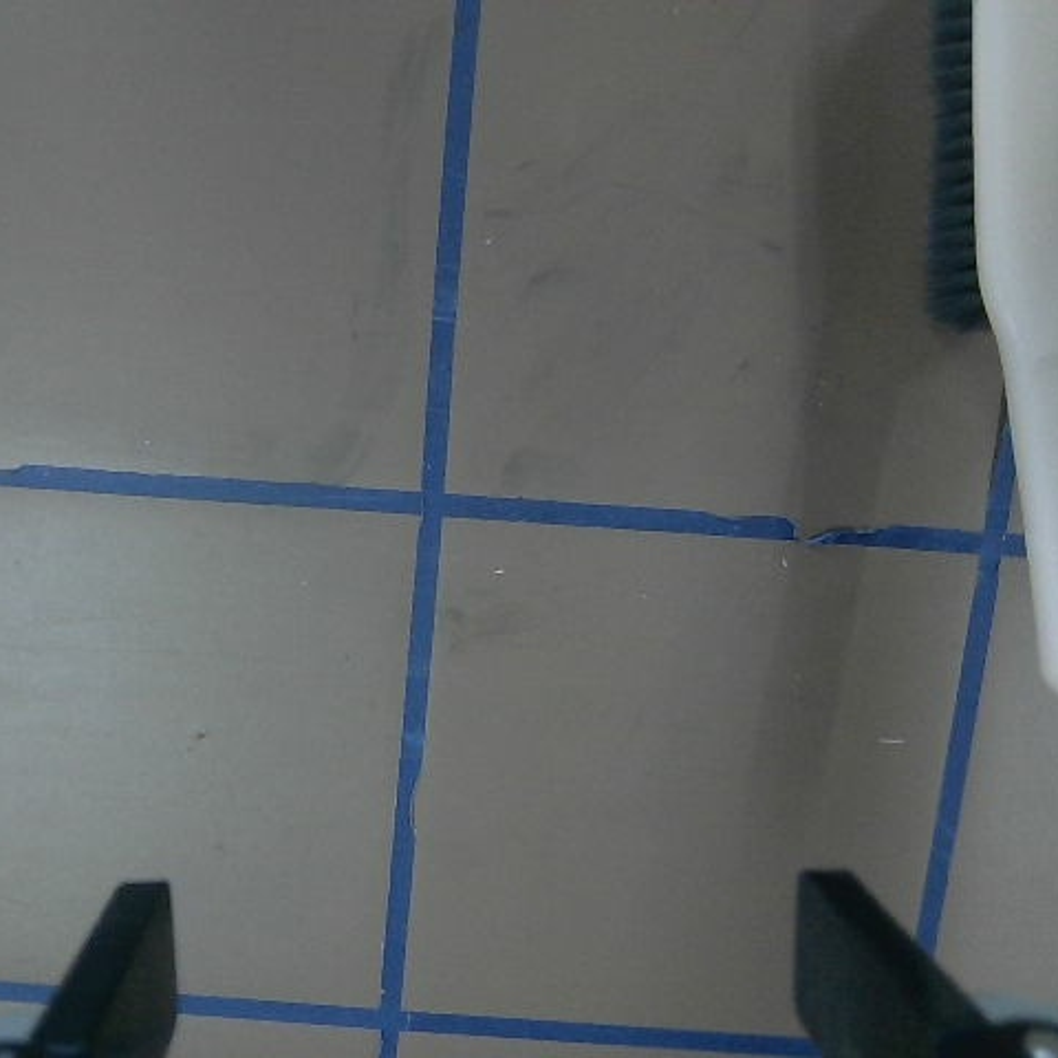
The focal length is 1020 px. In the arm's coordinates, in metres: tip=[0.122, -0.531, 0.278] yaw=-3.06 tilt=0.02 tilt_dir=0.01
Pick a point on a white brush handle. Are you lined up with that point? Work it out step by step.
White brush handle: pixel (1028, 42)
Spot straight below the gripper: (446, 604)
Offset right in the picture ≈ 0.202 m
Offset up in the picture ≈ 0.206 m
Picture right, in the arm's axes = (cos(yaw), sin(yaw)) = (cos(-3.06), sin(-3.06)) = (-0.997, -0.082)
Picture up, in the arm's axes = (-sin(yaw), cos(yaw)) = (0.082, -0.997)
Move = offset right × picture right + offset up × picture up = 0.202 × (-0.997, -0.082) + 0.206 × (0.082, -0.997) = (-0.185, -0.222) m
New position = tip + move = (0.122, -0.531) + (-0.185, -0.222) = (-0.063, -0.753) m
Distance to move = √((-0.185)² + (-0.222)²) = 0.289 m
Lined up (within 0.02 m)? 0.289 ≥ 0.02, so no
